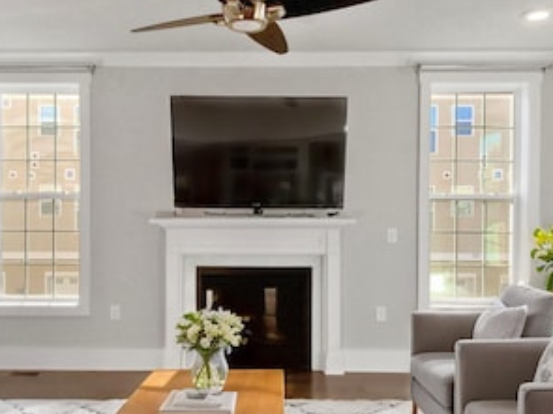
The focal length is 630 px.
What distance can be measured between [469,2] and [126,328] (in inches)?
140

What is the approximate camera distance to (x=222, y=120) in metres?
5.03

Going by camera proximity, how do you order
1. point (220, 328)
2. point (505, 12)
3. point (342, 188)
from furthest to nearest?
point (342, 188) → point (505, 12) → point (220, 328)

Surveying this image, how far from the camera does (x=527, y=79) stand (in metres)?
5.20

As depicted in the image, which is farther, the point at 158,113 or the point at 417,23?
the point at 158,113

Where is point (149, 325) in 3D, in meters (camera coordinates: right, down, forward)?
(-1.06, 0.98, 5.17)

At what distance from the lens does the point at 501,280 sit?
532 centimetres

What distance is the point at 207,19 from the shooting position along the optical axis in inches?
114

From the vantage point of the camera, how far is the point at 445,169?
17.5 ft

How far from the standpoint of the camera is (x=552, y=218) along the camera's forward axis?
5.21m

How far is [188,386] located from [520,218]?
328cm

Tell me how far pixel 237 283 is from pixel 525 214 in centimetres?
245

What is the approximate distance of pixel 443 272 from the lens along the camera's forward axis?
5319 millimetres

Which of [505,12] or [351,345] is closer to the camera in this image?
[505,12]

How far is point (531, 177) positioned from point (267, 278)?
2332 mm

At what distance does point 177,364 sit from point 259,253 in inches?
44.7

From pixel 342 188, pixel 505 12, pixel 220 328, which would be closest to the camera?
pixel 220 328

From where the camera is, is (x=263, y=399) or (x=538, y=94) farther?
(x=538, y=94)

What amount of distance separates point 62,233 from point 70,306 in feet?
2.04

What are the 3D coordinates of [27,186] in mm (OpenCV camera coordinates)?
(-2124, -174, 5280)

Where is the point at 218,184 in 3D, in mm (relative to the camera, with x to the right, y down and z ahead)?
(-473, -180, 5057)

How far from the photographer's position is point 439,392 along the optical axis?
339 cm

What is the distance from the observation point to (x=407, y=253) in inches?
205
